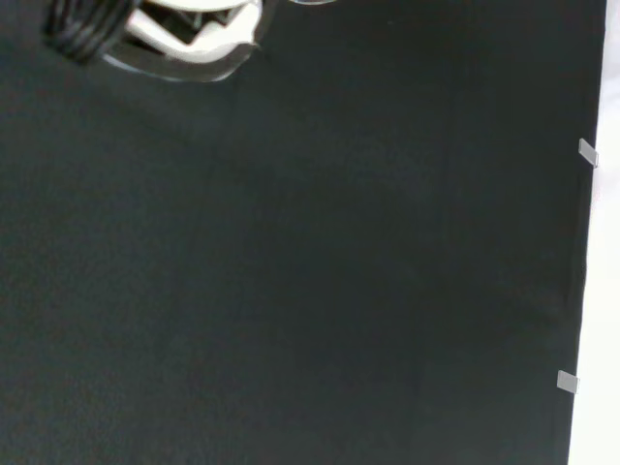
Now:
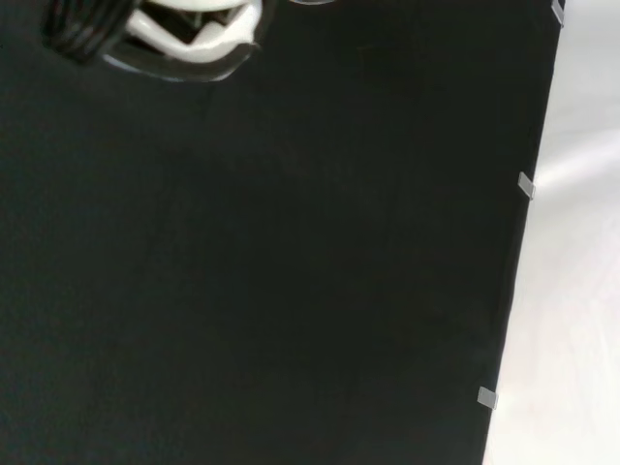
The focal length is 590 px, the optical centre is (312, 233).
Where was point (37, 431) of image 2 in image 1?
[90, 439]
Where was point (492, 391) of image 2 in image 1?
[573, 375]
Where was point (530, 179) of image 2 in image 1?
[592, 146]
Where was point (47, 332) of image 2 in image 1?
[92, 338]
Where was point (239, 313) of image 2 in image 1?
[288, 307]
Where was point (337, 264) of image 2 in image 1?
[388, 251]
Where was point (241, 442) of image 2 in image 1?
[304, 440]
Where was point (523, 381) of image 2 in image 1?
[606, 361]
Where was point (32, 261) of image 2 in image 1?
[70, 267]
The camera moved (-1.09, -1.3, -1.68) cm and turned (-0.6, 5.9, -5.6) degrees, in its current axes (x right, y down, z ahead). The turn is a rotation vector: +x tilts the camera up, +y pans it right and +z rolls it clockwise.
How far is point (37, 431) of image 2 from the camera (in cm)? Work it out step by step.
Match in image 1: (90, 439)
Lens distortion: small
Without the rotation = (90, 439) rotated by (0.6, -5.9, 5.6) degrees = (-1, 415)
Disparity in x = -1 - 37 = -38 px
Pixels from centre = -1 - 312 = -313 px
Depth = (focal length * move right - pixels from centre * move ahead) / disparity = (590 * (-1.09) - (-313) * (-1.68)) / (-38) = (-643.1 - 525.84) / (-38) = -1168.94 / (-38) = 30.8 cm
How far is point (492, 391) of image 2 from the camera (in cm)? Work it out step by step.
Match in image 1: (573, 375)
Lens distortion: small
Without the rotation = (573, 375) rotated by (0.6, -5.9, 5.6) degrees = (489, 384)
Disparity in y = 384 - 391 = -7 px, too small to triangulate
Depth ≈ 70.3 cm
